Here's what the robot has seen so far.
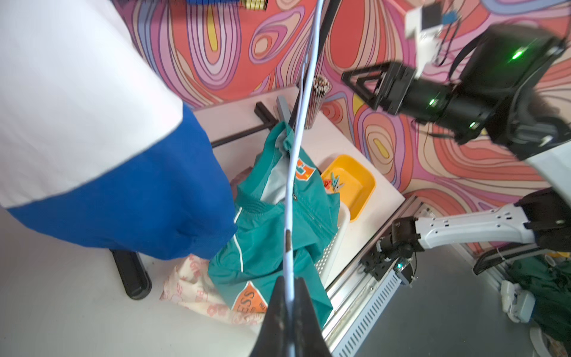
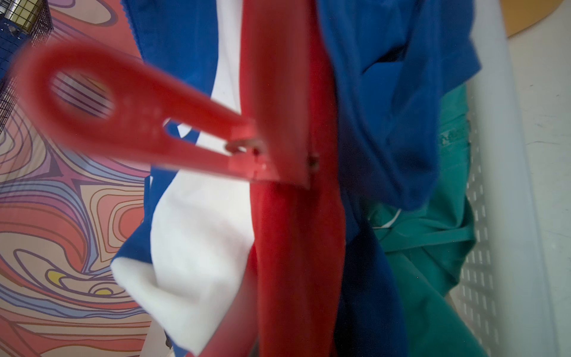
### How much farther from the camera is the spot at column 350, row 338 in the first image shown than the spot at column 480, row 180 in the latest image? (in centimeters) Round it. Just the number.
38

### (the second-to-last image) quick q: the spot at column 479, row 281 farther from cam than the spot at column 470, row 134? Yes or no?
yes

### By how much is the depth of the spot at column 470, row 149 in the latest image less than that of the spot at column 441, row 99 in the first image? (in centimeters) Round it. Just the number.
19

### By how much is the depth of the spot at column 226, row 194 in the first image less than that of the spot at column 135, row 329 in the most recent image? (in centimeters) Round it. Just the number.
36

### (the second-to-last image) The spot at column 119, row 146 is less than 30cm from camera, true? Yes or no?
yes

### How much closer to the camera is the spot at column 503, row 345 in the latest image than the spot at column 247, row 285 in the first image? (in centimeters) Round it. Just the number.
26

